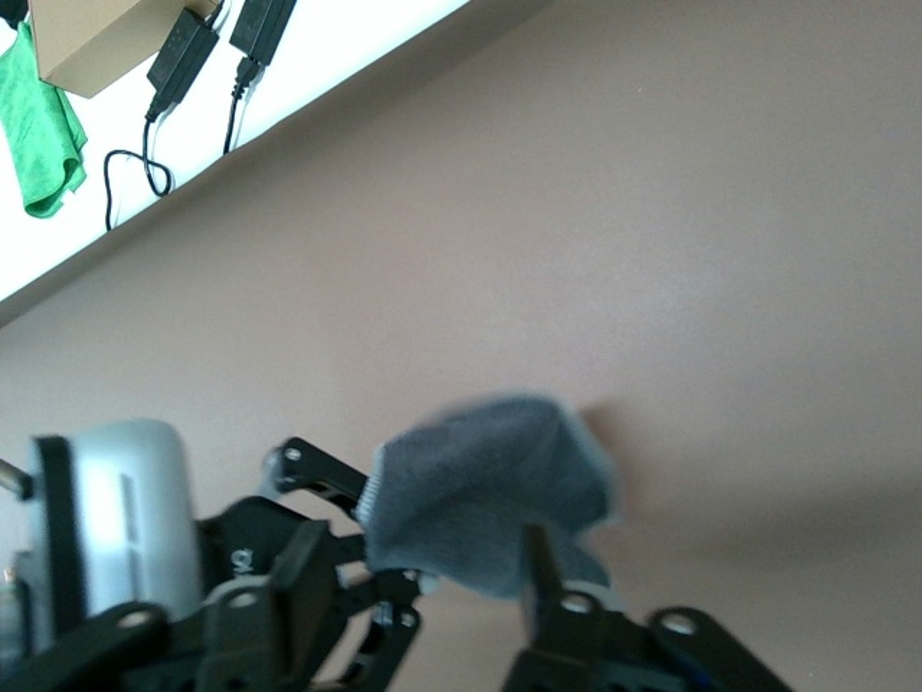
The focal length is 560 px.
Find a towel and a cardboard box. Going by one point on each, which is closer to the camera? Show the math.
Towel: pixel (455, 489), depth ≈ 20.1 cm
Cardboard box: pixel (91, 42), depth ≈ 73.5 cm
Compare the depths: 20.1 < 73.5
Answer: towel
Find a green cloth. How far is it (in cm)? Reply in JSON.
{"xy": [46, 136], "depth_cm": 85.6}
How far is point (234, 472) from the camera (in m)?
0.679
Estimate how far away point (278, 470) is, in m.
0.251
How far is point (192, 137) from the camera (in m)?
0.728
